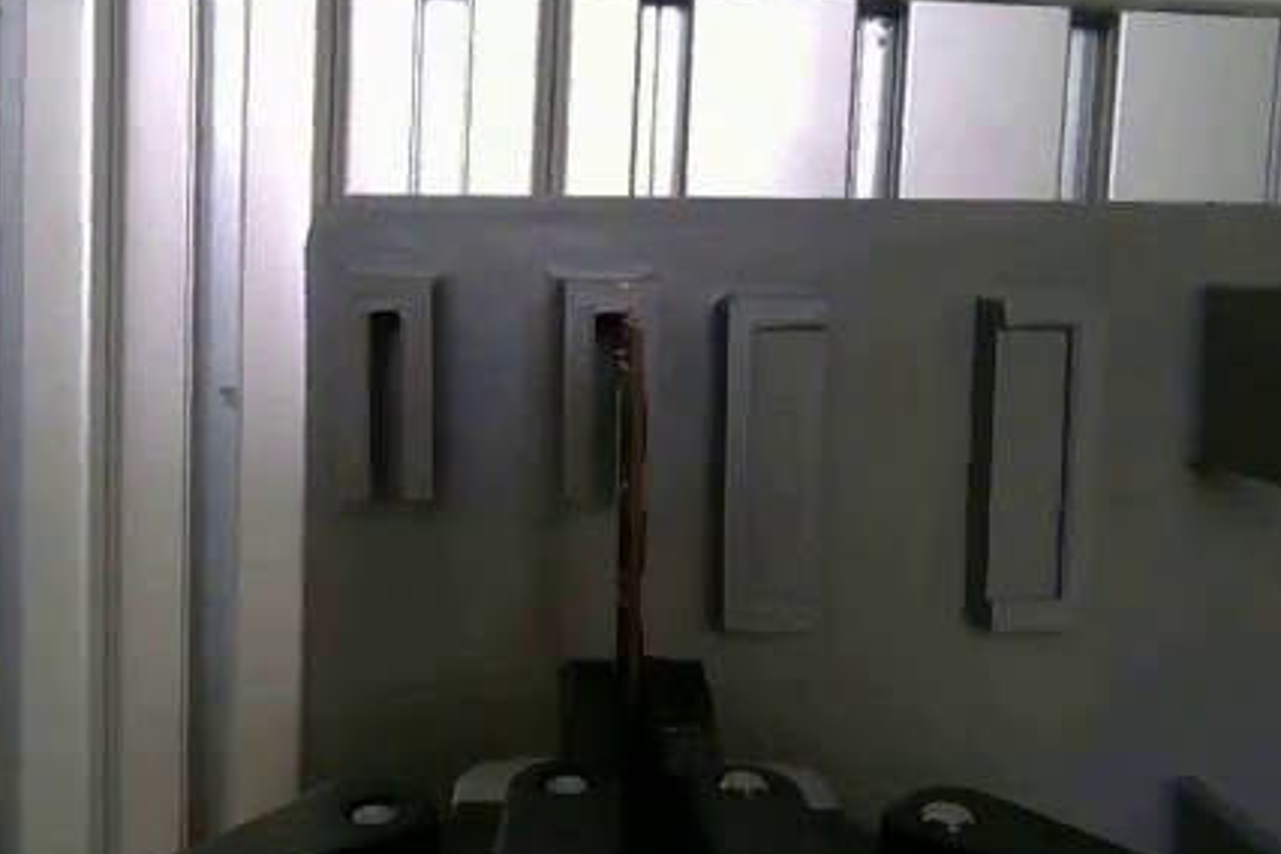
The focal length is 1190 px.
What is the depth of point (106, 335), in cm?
21.6
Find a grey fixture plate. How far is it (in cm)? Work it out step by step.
Location: (1231, 651)
Opposite edges: (868, 809), (878, 201)
Size in pixels = sqrt((878 - 868)^2 + (809 - 201)^2) = 608 px
True size: about 11.0 cm
Distance from the camera = focal length * true size / size in pixels = 1190 * 11.0 / 608 = 21.5 cm
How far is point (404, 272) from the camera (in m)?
0.190
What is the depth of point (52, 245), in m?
0.214
